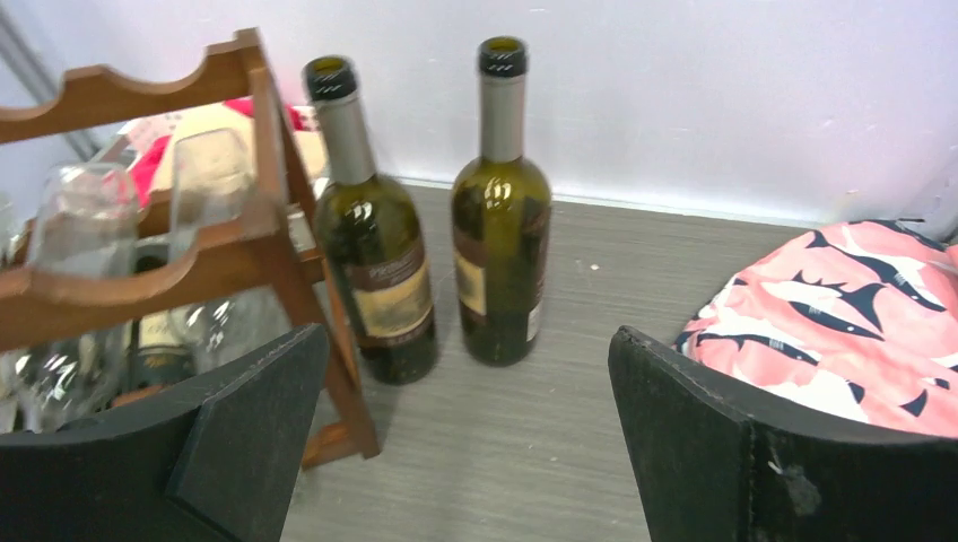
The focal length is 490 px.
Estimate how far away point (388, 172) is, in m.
0.689
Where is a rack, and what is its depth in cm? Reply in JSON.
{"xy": [170, 290], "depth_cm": 22.8}
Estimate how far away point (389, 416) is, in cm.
44.1
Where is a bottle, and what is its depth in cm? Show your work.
Position in the image: (502, 232)
Endpoints: (451, 201), (550, 201)
Apparent size = 550 - 451 = 99 px
True size ≈ 6.9 cm
Distance = focal length × true size / apparent size = 490 × 6.9 / 99 = 34.2 cm
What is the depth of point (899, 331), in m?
0.446
